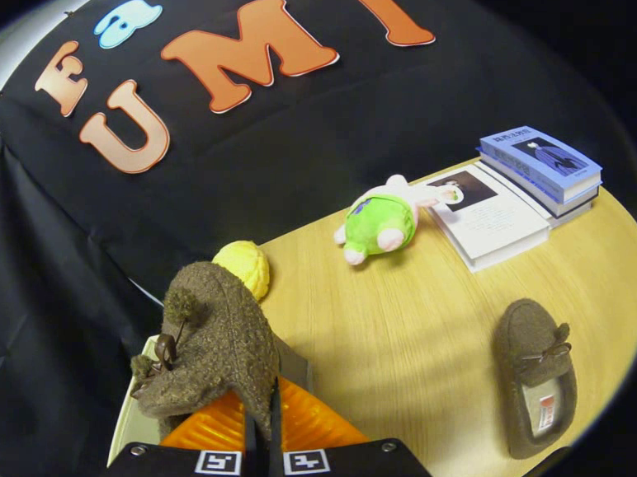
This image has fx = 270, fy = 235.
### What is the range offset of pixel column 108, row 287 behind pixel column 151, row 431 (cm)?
Something like 49.4 centimeters.

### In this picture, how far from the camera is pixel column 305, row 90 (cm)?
It's about 57.5 centimeters away.

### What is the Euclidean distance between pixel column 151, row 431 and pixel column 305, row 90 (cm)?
Straight line: 81.0 centimeters.

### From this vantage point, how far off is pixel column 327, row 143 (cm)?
66.6 centimeters.

